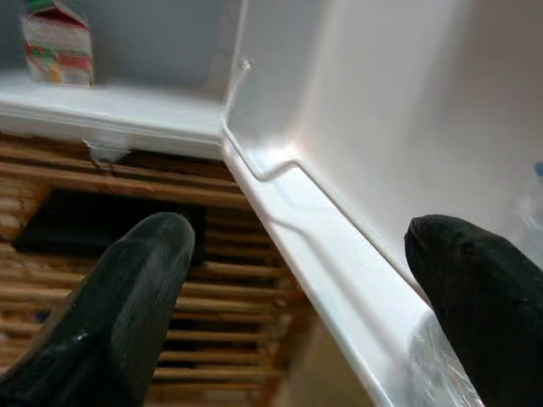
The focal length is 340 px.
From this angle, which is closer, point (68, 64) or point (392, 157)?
point (392, 157)

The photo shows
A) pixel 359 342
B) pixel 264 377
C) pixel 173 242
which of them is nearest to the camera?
pixel 173 242

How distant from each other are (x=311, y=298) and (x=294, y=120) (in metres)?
0.172

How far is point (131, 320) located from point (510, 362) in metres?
0.072

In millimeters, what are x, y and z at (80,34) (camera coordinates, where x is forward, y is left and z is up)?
(410, 232, 199)

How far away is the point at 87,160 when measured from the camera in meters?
0.395

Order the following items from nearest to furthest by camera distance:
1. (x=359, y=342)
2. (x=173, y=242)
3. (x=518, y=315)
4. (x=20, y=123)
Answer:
(x=518, y=315), (x=173, y=242), (x=359, y=342), (x=20, y=123)

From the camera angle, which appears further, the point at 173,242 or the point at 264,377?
the point at 264,377

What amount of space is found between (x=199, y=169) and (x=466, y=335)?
0.390 meters

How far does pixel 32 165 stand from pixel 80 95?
0.114 m

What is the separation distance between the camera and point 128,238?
7.6 cm

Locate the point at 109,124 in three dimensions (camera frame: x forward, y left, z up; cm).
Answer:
(39.3, 18.9, 8.6)

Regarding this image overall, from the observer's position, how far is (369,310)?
0.177m

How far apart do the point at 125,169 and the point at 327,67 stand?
0.251 metres

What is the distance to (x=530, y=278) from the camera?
0.063 m

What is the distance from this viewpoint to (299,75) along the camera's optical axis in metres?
0.285

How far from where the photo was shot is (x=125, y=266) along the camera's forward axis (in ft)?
0.215

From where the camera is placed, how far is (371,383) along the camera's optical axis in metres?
0.148

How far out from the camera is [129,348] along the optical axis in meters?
0.061

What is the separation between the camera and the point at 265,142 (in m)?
0.310

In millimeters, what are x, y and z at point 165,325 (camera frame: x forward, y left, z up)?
(81, 25, -31)

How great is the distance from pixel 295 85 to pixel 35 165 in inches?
11.51
